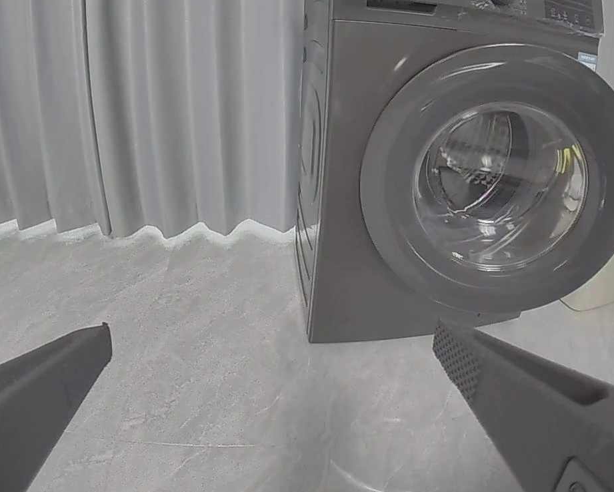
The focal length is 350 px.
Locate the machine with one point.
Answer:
(451, 148)

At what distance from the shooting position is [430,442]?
26.47 inches

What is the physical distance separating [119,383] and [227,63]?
91.1 cm

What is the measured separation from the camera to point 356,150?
0.591 metres

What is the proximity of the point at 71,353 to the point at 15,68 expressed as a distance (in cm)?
125.1

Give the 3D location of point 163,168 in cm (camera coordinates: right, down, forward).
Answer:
(-47.6, -24.2, 106.2)

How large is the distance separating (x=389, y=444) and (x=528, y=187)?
60.1cm

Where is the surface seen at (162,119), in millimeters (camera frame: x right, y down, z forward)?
(-457, -387, 978)

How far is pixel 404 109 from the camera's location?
527 millimetres

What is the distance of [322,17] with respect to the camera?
52.6 cm

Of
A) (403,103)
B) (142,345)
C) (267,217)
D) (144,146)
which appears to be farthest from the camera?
(267,217)

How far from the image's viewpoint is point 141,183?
43.76 inches

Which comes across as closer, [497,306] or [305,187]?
[497,306]

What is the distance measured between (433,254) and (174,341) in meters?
0.633

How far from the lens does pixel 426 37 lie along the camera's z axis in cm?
49.3

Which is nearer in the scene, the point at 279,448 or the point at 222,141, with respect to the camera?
the point at 279,448

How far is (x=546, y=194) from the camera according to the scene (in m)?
0.711

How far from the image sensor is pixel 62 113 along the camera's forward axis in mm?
891
